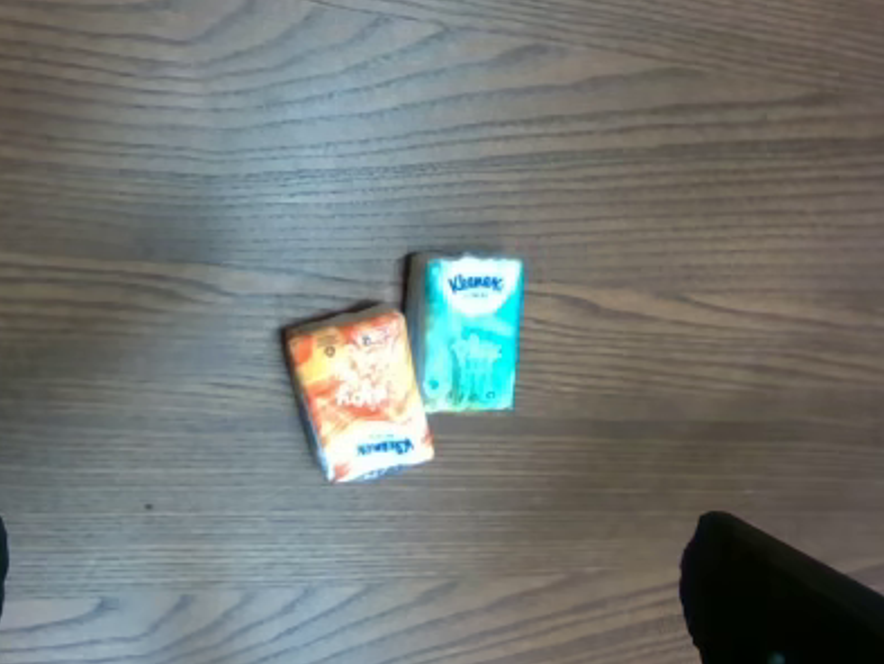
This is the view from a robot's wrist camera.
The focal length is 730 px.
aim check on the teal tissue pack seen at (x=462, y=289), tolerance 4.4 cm no
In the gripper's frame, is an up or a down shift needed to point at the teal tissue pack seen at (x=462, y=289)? Down.
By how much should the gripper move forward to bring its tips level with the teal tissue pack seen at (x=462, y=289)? Roughly 230 mm.
